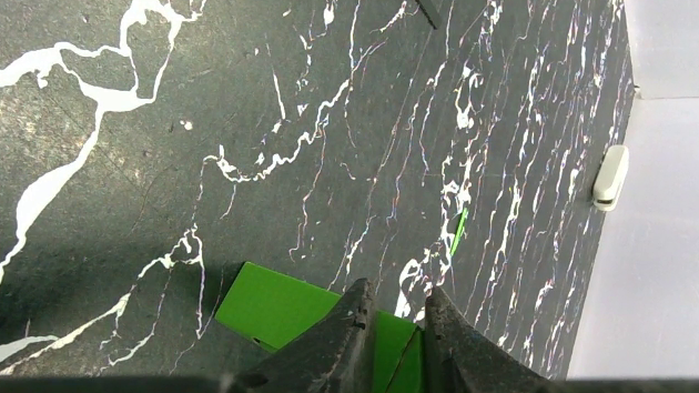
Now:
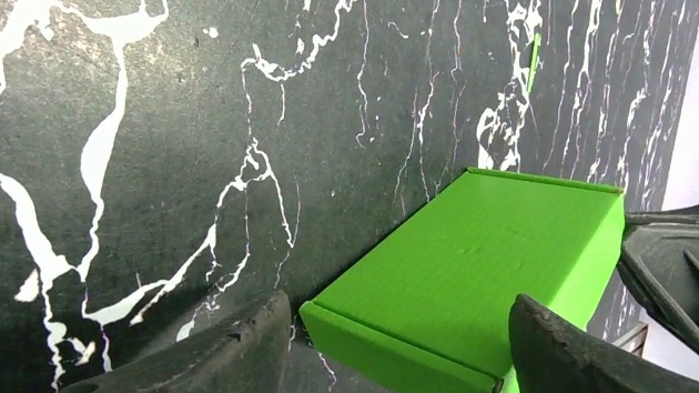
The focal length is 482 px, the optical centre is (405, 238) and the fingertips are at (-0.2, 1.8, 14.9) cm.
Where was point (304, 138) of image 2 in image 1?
[241, 237]
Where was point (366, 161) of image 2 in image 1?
[293, 275]
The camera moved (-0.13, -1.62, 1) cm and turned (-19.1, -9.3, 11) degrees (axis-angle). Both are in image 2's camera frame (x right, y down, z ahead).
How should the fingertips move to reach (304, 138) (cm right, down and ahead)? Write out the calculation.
In image 1: (241, 237)
Lens distortion: small
Without the rotation = (241, 237) rotated by (19.1, 9.3, -11) degrees = (306, 99)
Parallax in y = 99 − 138 = -39 px
Pixels from centre = 99 − 238 = -139 px
Depth = (focal length × move down − pixels from centre × move ahead) / parallax = (482 × (-1.62) − (-139) × 1) / (-39) = (-780.84 − (-139)) / (-39) = -641.84 / (-39) = 16.5 cm
Right of the camera = (x − centre x) × depth / focal length = (304 − 405) × 16.5 / 482 = -3.5 cm
Down from the camera = (y − centre y) × depth / focal length = (138 − 238) × 16.5 / 482 = -3.4 cm
Offset = (right, down, depth) − fingertips = (-3.5, -3.4, 16.5) − (-0.2, 1.8, 14.9) = (-3.3, -5.2, 1.6) cm
Between the fingers? no
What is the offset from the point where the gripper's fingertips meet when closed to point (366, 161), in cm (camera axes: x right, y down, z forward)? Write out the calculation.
In image 1: (293, 275)
Lens distortion: small
Without the rotation = (293, 275) rotated by (19.1, 9.3, -11) degrees = (365, 127)
Parallax in y = 127 − 161 = -34 px
Pixels from centre = 127 − 238 = -111 px
Depth = (focal length × move down − pixels from centre × move ahead) / parallax = (482 × (-1.62) − (-111) × 1) / (-34) = (-780.84 − (-111)) / (-34) = -669.84 / (-34) = 19.7 cm
Right of the camera = (x − centre x) × depth / focal length = (366 − 405) × 19.7 / 482 = -1.6 cm
Down from the camera = (y − centre y) × depth / focal length = (161 − 238) × 19.7 / 482 = -3.1 cm
Offset = (right, down, depth) − fingertips = (-1.6, -3.1, 19.7) − (-0.2, 1.8, 14.9) = (-1.4, -4.9, 4.8) cm
Between the fingers? no
